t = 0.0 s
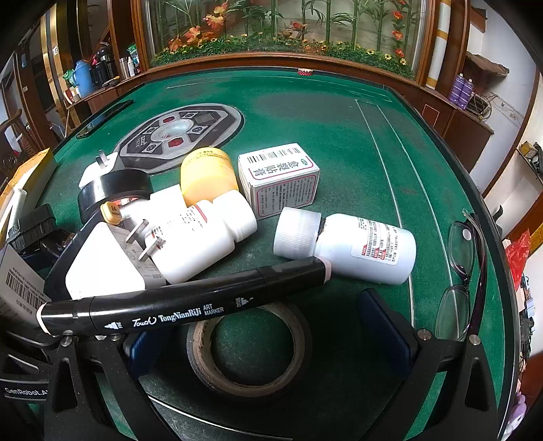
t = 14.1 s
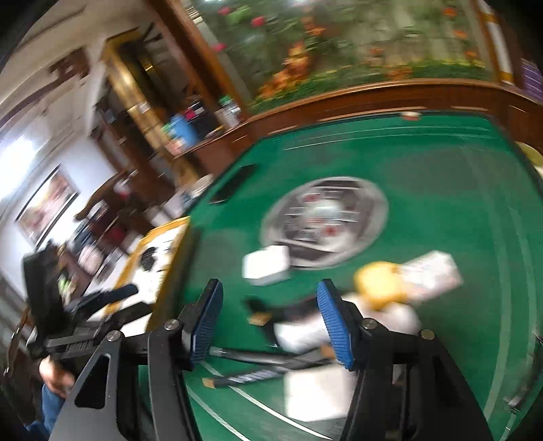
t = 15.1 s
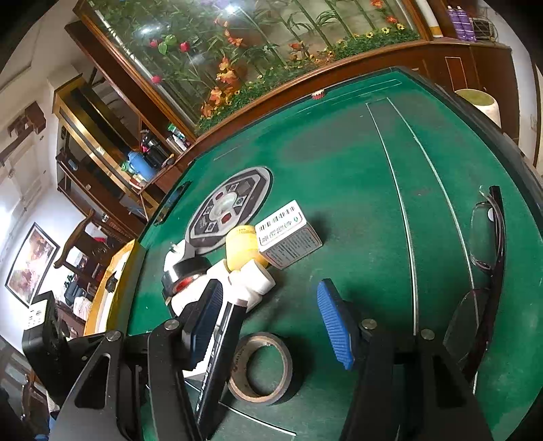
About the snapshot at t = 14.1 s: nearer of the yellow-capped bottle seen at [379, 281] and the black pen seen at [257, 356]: The yellow-capped bottle
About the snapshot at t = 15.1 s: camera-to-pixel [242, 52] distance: 93.7 centimetres
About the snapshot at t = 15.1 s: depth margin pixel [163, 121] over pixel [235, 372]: 133.6 centimetres
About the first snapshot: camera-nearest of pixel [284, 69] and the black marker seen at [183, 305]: The black marker seen at [183, 305]
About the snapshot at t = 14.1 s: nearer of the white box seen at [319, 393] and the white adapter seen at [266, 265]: The white box
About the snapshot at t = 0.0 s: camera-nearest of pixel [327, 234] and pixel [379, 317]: Pixel [379, 317]
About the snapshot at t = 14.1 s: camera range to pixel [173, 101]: 183.6 centimetres
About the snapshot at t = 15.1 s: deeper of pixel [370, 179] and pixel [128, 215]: Pixel [128, 215]
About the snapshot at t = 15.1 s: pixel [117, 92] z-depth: 110.9 centimetres
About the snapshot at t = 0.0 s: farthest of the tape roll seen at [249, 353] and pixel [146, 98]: Pixel [146, 98]
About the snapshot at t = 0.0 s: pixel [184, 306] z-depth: 7.3 centimetres
